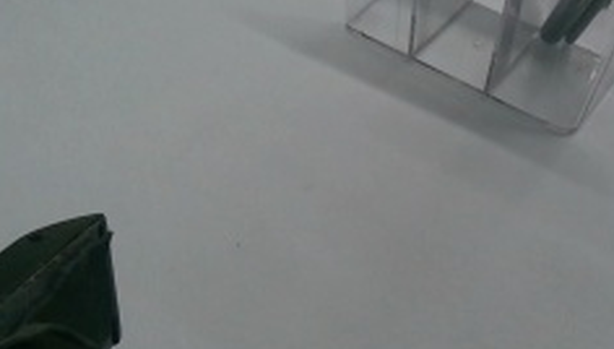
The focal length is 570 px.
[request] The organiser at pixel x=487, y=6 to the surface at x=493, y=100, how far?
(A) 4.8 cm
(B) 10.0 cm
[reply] (A) 4.8 cm
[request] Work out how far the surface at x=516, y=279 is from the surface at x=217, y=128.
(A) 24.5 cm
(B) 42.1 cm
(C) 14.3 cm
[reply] (C) 14.3 cm
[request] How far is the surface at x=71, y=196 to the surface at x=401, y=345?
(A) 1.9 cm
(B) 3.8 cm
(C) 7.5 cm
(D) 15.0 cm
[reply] (D) 15.0 cm
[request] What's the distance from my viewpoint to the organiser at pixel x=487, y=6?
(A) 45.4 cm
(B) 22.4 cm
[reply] (B) 22.4 cm
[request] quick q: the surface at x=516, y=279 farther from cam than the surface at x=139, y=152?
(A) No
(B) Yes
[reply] (A) No
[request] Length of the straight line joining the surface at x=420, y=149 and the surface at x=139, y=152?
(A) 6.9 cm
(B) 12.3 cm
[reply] (B) 12.3 cm
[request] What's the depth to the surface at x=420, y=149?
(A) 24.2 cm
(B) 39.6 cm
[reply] (A) 24.2 cm
